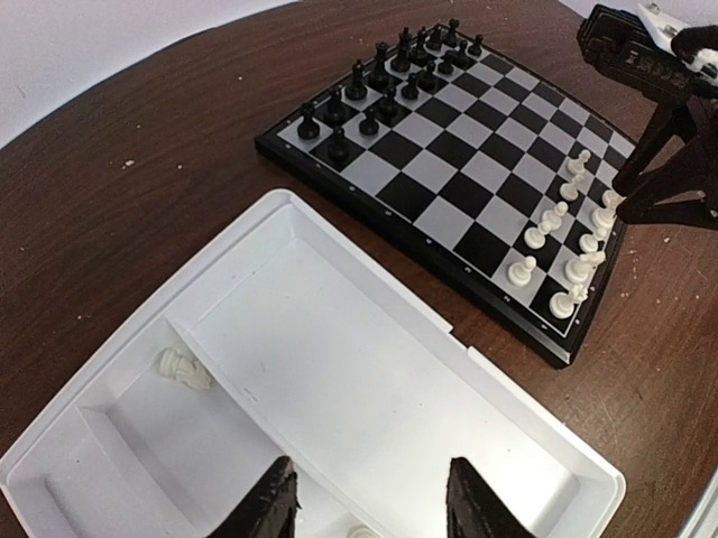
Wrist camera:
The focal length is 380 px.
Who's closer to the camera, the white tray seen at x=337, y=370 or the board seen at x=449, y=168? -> The white tray.
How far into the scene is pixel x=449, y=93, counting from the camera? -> 31.1 centimetres.
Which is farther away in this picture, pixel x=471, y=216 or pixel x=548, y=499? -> Pixel x=471, y=216.
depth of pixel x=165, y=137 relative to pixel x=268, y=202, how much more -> 7.1 centimetres.
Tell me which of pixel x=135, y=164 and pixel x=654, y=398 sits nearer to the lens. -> Pixel x=654, y=398.
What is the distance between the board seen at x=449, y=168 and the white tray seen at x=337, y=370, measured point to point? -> 16.7 centimetres.
